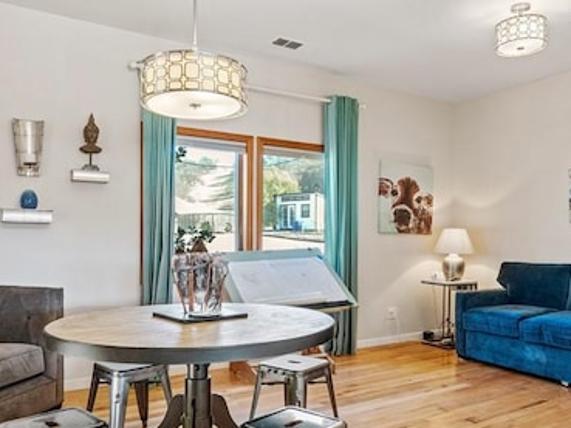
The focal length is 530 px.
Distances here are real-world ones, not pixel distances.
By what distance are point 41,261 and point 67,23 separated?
172cm

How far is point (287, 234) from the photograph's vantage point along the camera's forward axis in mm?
4955

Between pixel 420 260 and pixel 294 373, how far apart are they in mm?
3461

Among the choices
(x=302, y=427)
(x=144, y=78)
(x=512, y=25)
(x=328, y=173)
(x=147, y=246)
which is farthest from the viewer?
(x=328, y=173)

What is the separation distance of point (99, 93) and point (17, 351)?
2035mm

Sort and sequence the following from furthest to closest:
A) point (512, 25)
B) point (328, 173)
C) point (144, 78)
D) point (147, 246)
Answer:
1. point (328, 173)
2. point (147, 246)
3. point (512, 25)
4. point (144, 78)

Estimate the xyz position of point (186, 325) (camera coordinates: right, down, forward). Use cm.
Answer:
(-38, 43, 204)

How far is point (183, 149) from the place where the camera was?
4507 millimetres

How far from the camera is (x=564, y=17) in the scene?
3719mm

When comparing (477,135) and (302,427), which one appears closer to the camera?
(302,427)

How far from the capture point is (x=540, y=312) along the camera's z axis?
4.20 m

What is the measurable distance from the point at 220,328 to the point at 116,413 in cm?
95

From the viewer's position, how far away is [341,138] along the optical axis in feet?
16.6

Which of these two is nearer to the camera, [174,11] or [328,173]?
[174,11]

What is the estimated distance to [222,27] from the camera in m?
4.04

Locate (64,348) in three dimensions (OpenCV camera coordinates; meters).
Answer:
(-0.72, 0.44, 1.73)

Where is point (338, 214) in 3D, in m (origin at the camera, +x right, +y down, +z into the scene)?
(0.50, 0.01, 4.96)

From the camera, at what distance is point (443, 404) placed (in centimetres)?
340

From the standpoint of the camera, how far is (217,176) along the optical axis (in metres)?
4.66

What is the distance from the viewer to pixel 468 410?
3269 millimetres

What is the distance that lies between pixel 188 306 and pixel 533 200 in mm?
4086

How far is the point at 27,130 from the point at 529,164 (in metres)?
4.43

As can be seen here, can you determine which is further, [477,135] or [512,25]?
[477,135]
